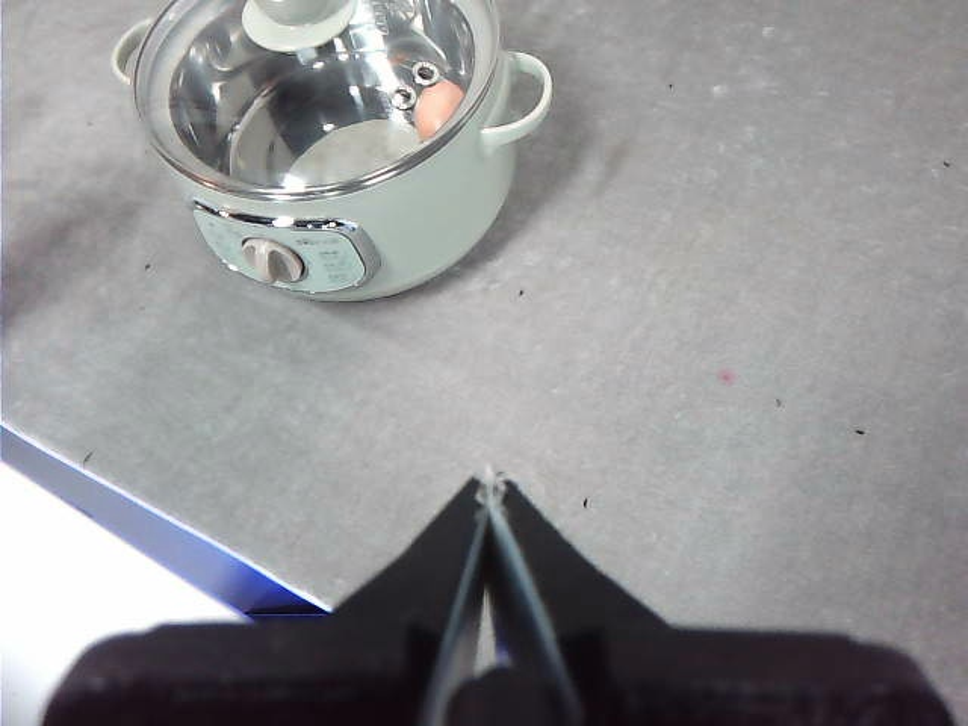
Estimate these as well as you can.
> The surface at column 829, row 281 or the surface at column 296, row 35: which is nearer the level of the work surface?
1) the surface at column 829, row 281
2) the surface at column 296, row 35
1
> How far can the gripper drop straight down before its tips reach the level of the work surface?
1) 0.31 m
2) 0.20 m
1
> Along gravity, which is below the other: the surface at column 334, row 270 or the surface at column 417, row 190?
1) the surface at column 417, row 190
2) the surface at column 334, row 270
2
